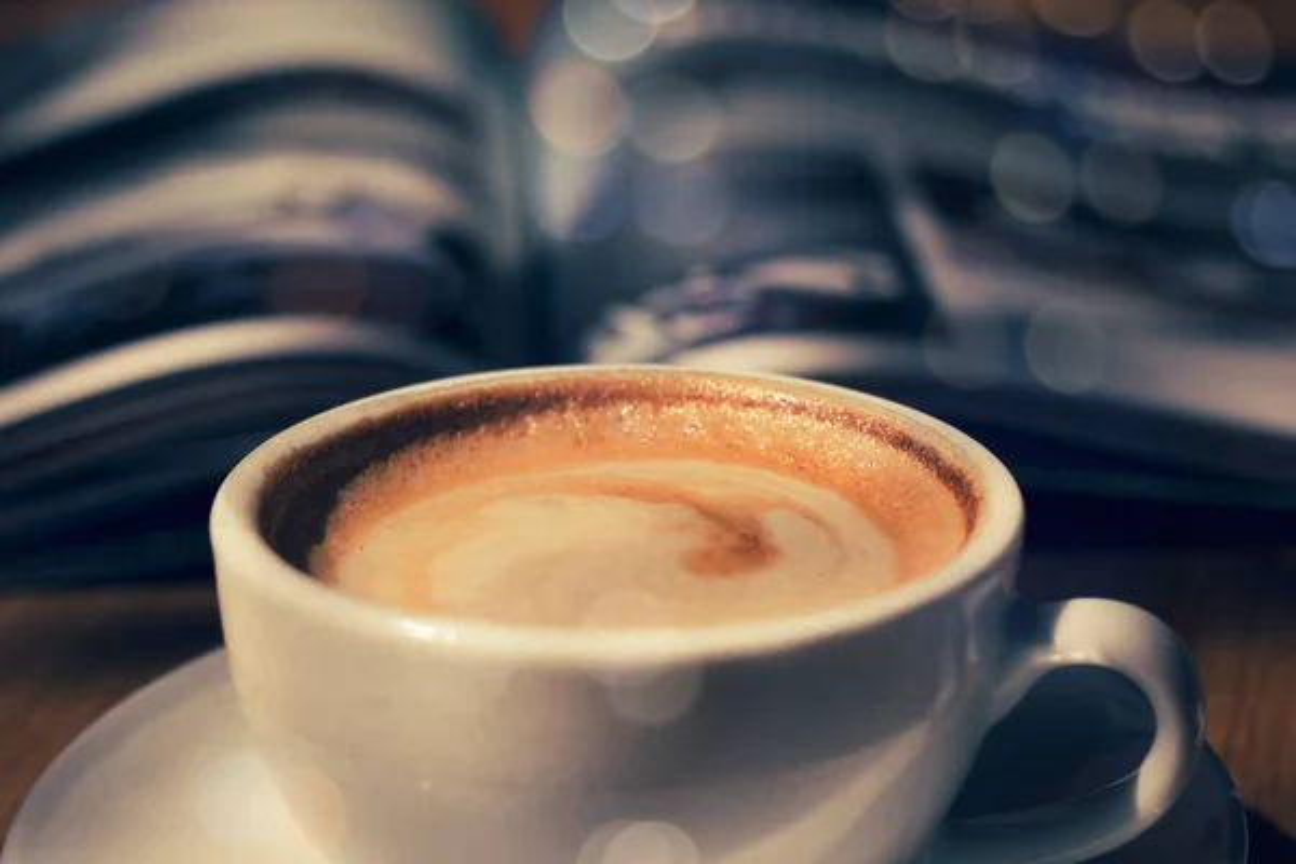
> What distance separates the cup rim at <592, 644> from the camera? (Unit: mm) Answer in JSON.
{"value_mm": 204}
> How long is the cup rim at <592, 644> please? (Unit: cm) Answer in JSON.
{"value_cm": 9.2}
